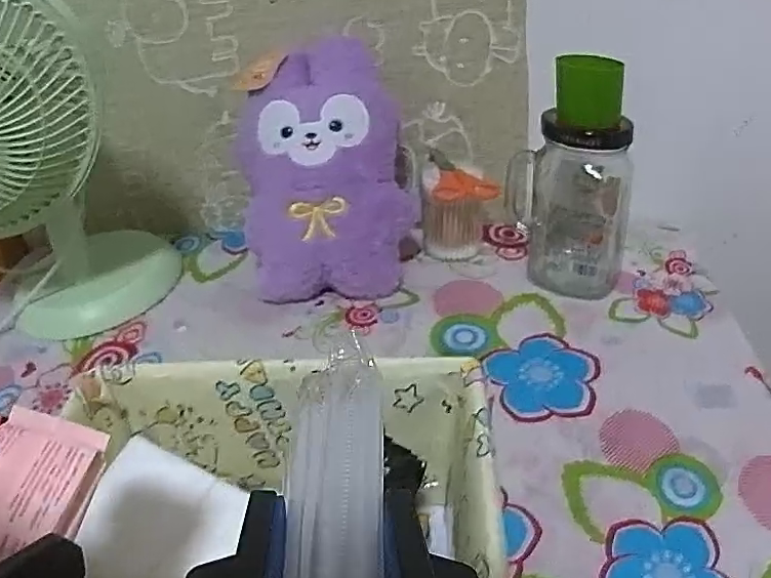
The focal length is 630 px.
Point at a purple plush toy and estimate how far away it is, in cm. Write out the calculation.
Location: (326, 220)
Opposite edges: (247, 177), (395, 163)
Size in the image = √((395 − 247)² + (177 − 163)²) = 149 px
True size ≈ 11.9 cm
Depth = focal length × true size / size in the image = 630 × 11.9 / 149 = 50.3 cm
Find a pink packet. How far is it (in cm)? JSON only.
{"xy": [35, 480], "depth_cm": 14.7}
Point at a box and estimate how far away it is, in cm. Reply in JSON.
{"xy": [217, 415], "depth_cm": 30.7}
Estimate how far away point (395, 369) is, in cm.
28.4
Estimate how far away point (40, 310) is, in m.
0.522
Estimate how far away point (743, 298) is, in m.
0.594
